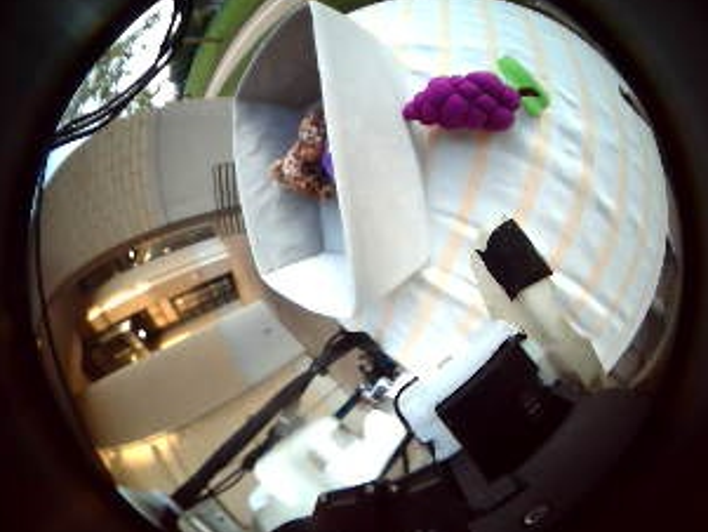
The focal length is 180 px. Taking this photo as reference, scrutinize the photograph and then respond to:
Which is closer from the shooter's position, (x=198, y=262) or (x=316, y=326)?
(x=316, y=326)

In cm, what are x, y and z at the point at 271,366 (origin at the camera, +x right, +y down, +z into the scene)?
(-147.5, 180.6, 279.7)

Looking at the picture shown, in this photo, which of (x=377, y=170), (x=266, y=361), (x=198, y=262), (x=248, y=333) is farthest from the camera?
(x=198, y=262)

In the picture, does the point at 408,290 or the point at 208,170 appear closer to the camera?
the point at 408,290

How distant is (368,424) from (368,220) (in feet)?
1.299

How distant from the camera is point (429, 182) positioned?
8.31 inches

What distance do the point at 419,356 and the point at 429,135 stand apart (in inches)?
14.65

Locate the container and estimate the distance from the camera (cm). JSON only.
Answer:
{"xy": [368, 173], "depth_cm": 12.3}

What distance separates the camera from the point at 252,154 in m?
0.246

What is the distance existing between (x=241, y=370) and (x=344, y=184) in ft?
12.260

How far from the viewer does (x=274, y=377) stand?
267.4cm

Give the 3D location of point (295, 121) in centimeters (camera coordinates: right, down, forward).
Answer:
(-11.7, -28.6, 28.1)

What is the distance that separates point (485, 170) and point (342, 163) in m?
0.175

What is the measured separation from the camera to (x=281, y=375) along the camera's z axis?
2.742m

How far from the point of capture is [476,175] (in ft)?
0.555

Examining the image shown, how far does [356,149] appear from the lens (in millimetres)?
111

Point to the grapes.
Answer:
(464, 100)

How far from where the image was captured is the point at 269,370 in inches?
107.03

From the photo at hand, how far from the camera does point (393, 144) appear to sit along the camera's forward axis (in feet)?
0.481
